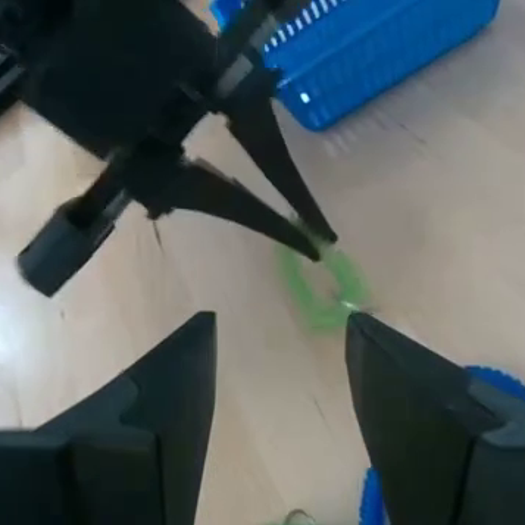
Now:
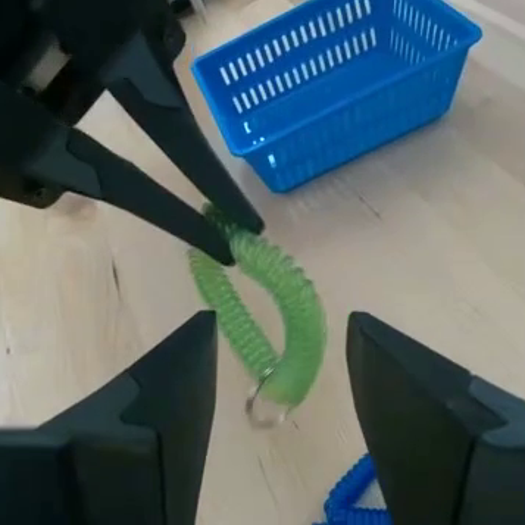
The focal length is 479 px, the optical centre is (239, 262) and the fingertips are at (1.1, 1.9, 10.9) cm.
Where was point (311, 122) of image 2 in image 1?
[339, 51]
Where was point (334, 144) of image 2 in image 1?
[369, 72]
